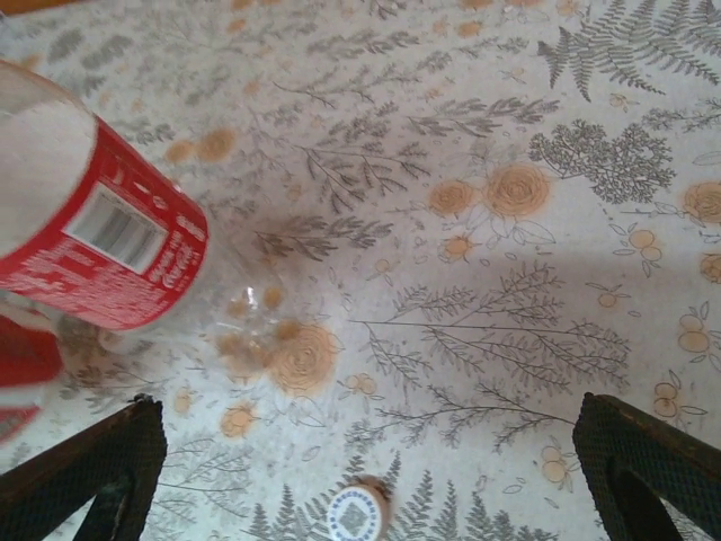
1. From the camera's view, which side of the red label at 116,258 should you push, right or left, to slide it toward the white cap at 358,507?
left
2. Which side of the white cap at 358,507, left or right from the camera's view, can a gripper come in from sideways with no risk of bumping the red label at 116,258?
right
